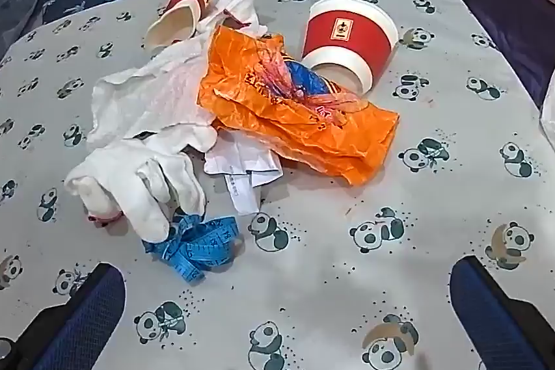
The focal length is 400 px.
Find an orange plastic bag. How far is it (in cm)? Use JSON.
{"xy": [297, 106], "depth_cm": 27.5}
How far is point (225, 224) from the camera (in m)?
0.24
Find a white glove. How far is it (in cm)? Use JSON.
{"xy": [133, 178], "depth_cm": 26.8}
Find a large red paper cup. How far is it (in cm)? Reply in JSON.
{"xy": [348, 39], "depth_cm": 31.6}
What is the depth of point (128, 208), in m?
0.26
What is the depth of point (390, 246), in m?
0.24
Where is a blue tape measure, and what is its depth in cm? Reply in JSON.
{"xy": [195, 243], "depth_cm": 24.0}
